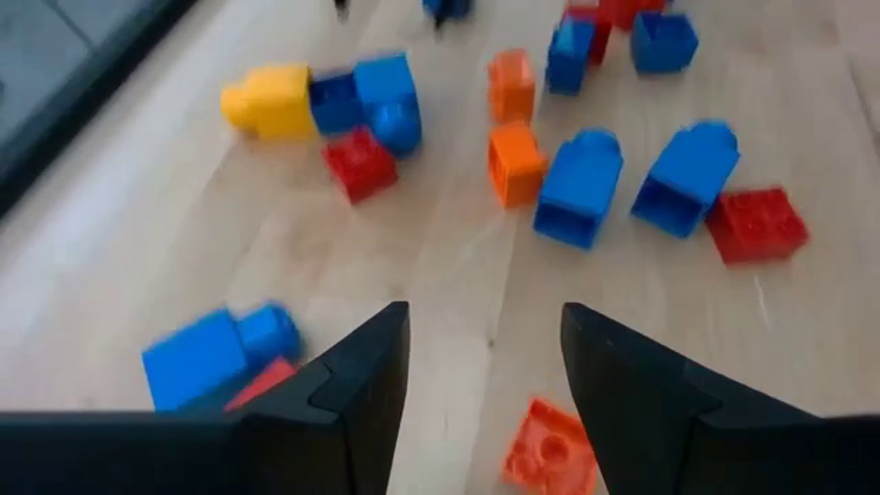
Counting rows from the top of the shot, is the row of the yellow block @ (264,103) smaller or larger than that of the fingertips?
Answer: Smaller
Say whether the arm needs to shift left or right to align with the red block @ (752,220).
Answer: Right
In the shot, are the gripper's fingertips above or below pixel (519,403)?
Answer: Above
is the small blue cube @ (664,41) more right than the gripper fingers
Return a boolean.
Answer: True
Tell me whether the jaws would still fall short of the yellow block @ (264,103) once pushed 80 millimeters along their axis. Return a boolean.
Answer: True
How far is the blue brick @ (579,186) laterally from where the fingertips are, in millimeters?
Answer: Right by 54 millimeters
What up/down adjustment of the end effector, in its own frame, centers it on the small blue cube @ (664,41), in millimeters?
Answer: Up by 84 millimeters
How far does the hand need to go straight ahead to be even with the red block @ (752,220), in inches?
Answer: 4.1 inches
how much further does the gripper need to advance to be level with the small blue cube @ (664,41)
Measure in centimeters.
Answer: 20.5 centimeters
